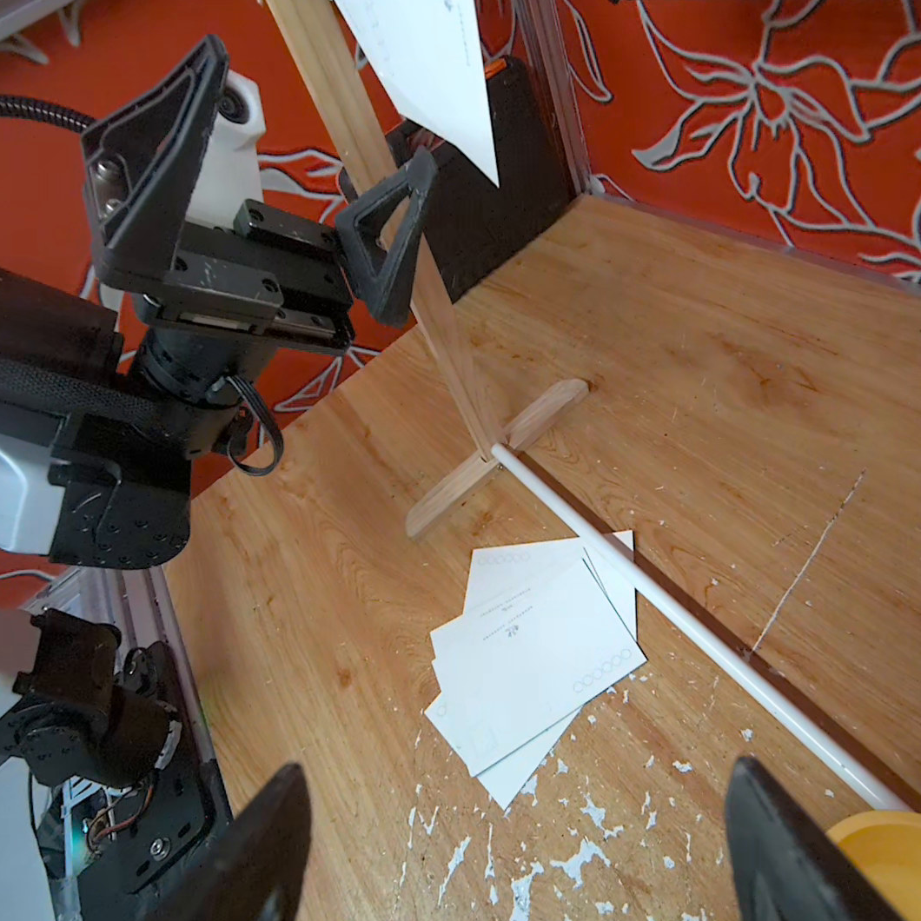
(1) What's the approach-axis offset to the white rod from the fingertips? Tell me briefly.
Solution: Estimated 32.5 centimeters.
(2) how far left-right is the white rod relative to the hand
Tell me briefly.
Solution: 5.9 centimeters right, roughly.
